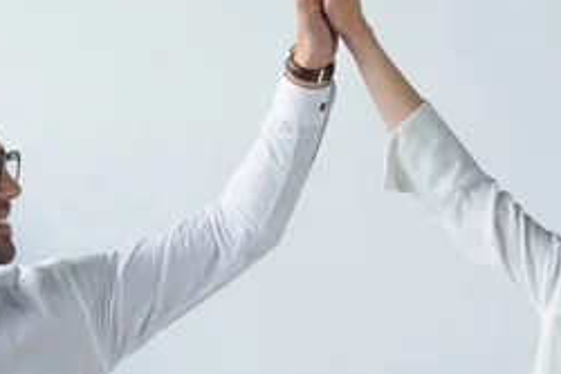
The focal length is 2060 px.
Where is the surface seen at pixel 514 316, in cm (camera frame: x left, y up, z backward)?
(-52, -29, -457)

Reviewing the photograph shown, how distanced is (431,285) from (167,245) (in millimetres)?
1588

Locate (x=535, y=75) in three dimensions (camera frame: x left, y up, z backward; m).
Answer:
(-0.57, 0.25, -4.59)

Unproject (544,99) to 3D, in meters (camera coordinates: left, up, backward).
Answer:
(-0.59, 0.20, -4.59)

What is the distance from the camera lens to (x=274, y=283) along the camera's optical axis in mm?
4570

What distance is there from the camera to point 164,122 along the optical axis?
4.56 meters

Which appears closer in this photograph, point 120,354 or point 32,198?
point 120,354

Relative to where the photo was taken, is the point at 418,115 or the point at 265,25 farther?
the point at 265,25

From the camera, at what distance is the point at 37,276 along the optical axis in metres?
3.00

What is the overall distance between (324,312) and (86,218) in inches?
22.2

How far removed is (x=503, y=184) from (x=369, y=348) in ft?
1.55

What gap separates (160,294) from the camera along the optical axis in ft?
10.1

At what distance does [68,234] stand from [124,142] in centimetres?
24

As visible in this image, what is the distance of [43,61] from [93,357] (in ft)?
5.42

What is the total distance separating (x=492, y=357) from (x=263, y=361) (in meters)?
0.51

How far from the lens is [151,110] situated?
15.0 ft

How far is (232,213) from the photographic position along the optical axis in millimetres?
3066

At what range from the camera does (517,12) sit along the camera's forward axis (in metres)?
4.60

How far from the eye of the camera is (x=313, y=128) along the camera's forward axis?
3.03 metres

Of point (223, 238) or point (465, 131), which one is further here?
point (465, 131)

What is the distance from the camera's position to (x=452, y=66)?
15.0ft
